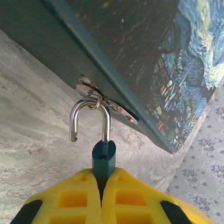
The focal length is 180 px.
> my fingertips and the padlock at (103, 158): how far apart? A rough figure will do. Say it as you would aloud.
two centimetres
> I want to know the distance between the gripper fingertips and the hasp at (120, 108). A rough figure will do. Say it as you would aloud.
four centimetres
